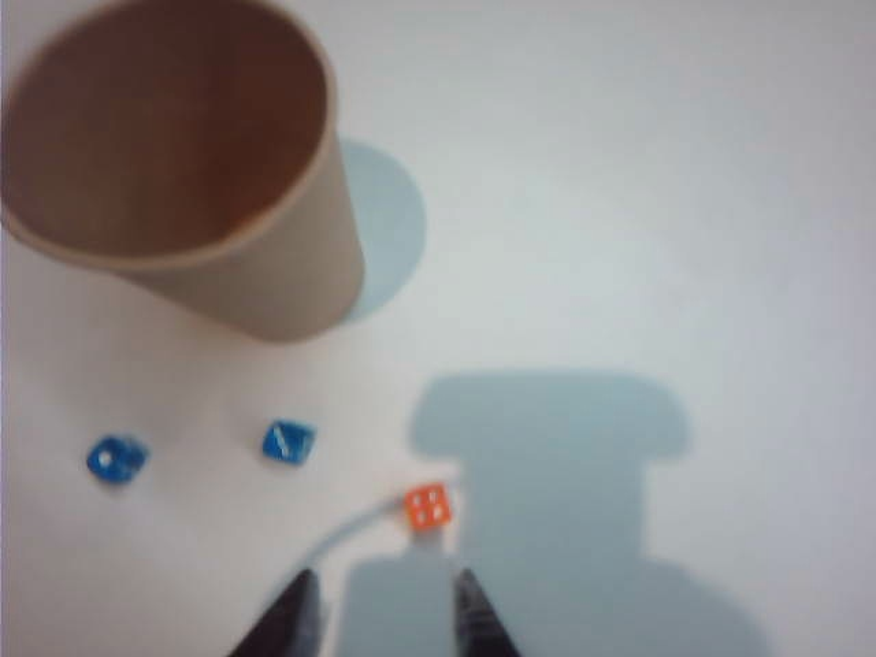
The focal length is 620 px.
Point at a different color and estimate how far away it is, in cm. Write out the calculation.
Location: (429, 509)
Opposite edges: (406, 514), (448, 500)
Size in the image = √((448 - 406)² + (514 - 500)²) = 44 px
Physical size ≈ 1.3 cm
Distance = focal length · physical size / size in the image = 620 · 1.3 / 44 = 18.3 cm
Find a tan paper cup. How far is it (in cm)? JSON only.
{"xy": [192, 178], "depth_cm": 19.6}
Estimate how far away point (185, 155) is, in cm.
18.7
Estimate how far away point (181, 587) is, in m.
0.195
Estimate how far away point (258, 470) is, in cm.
20.5
